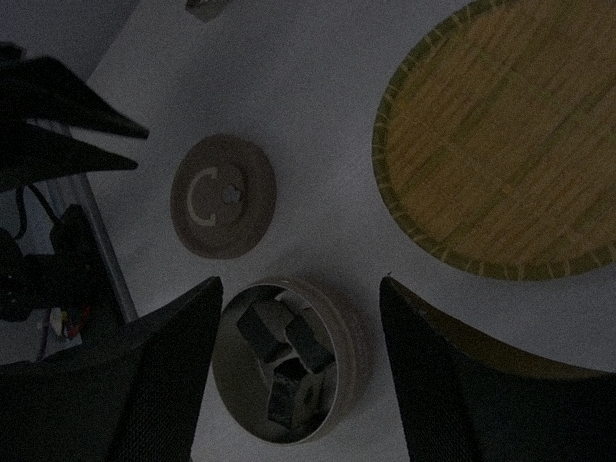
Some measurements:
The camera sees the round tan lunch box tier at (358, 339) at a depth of twenty-five centimetres.
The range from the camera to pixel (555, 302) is twenty-two centimetres.
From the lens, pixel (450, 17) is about twenty-four centimetres away.
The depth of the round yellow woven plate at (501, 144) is twenty-four centimetres.
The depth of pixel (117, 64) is forty-eight centimetres.
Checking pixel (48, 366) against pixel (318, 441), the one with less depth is pixel (48, 366).
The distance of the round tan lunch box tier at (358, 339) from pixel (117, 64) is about forty-six centimetres.
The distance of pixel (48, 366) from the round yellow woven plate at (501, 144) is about twenty-five centimetres.
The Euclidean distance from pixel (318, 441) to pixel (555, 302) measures twenty centimetres.
